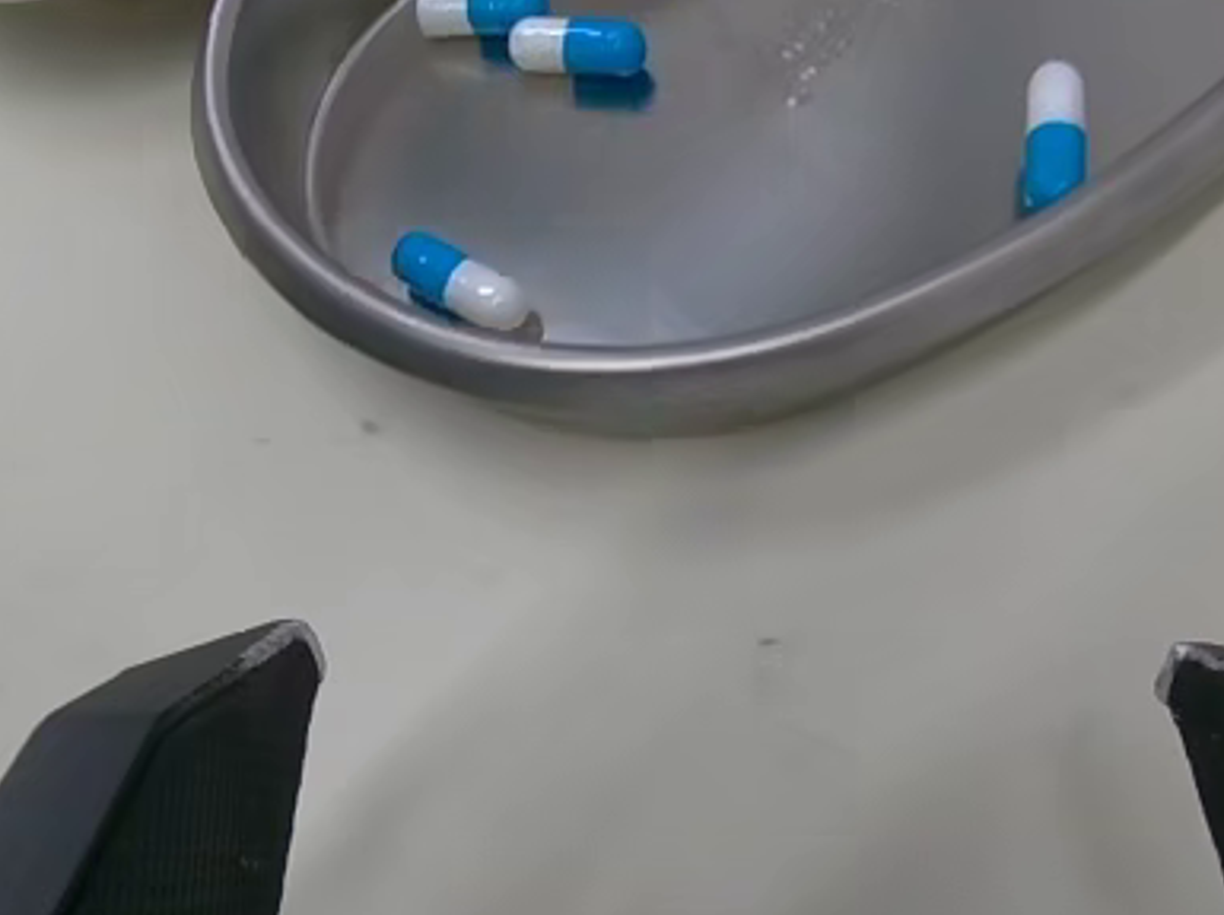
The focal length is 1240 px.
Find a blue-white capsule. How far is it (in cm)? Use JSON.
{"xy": [443, 277], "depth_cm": 16.0}
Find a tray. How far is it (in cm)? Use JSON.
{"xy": [748, 239], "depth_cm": 16.6}
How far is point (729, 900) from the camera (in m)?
0.135
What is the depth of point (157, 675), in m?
0.084
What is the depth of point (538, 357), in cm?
13.1
